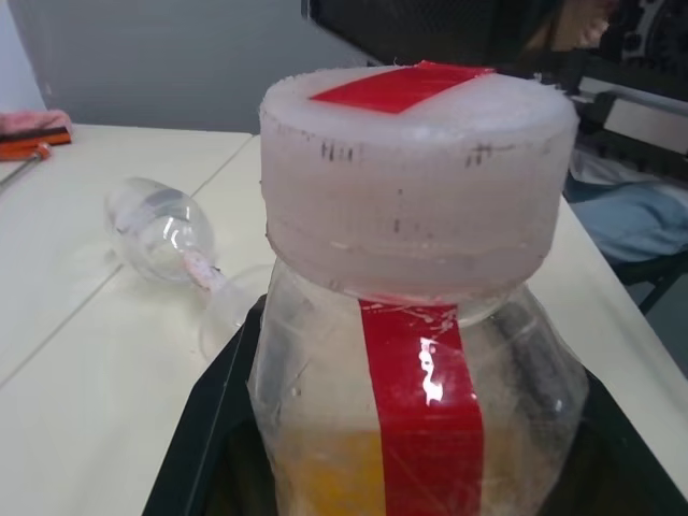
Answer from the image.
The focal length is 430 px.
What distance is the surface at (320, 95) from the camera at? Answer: 6.2 centimetres
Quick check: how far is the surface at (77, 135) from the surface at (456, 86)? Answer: 74.3 centimetres
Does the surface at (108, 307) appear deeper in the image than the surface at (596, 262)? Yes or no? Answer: no
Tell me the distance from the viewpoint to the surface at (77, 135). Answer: 64.8 centimetres
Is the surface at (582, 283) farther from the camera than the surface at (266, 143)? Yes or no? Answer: yes
